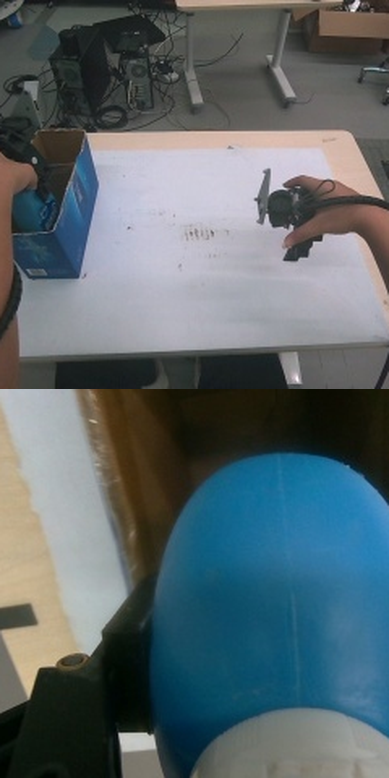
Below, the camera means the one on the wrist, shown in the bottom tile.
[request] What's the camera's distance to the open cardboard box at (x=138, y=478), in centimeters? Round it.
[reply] 13 cm
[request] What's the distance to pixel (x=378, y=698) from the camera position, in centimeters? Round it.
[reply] 6 cm
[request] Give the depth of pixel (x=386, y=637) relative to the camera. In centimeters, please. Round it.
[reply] 6 cm
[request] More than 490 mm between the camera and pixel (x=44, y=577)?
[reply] No
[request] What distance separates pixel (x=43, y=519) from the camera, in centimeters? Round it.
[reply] 29 cm
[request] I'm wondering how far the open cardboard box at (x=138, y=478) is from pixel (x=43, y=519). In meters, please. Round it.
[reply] 0.19 m
